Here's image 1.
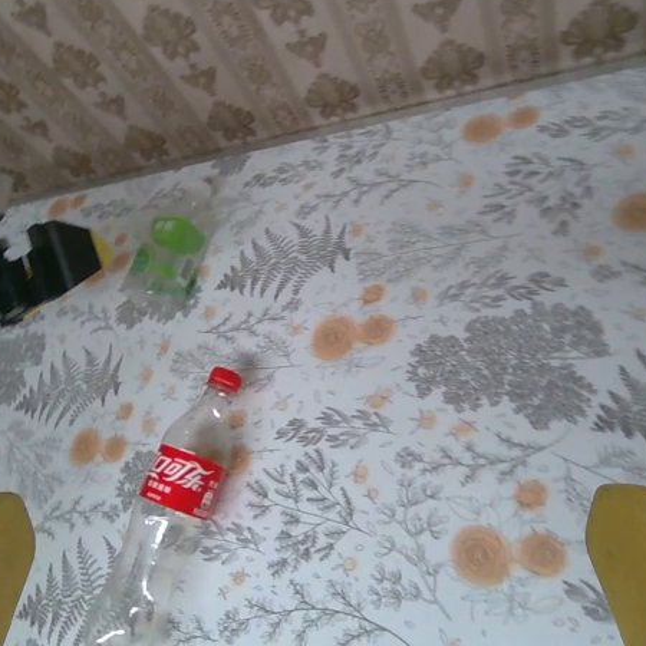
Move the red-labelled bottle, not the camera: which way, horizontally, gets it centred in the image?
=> right
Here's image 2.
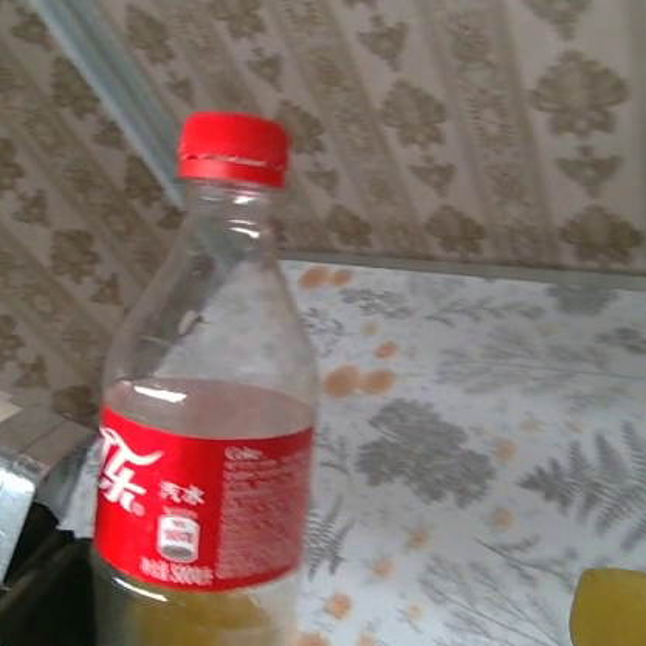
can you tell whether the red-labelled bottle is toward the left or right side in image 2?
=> left
